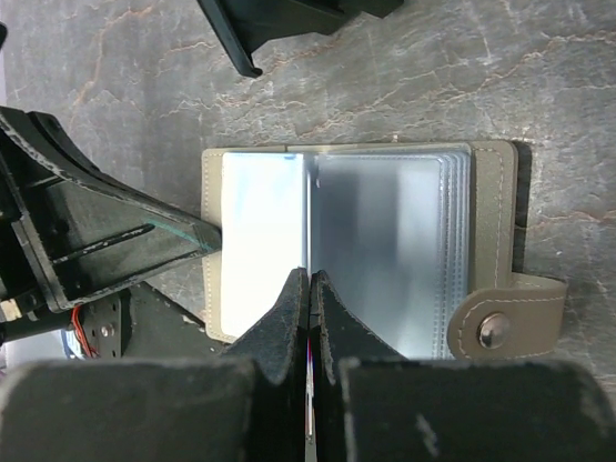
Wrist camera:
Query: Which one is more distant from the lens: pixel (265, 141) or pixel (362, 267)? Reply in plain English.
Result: Pixel (265, 141), it's more distant.
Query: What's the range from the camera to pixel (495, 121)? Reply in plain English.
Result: Approximately 5.4 inches.
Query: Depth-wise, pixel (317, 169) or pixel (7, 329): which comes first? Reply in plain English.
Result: The nearer one is pixel (317, 169).
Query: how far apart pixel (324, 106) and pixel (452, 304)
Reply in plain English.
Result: That's roughly 3.8 inches.
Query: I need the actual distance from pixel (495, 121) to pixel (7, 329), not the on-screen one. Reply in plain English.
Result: About 14.7 inches.
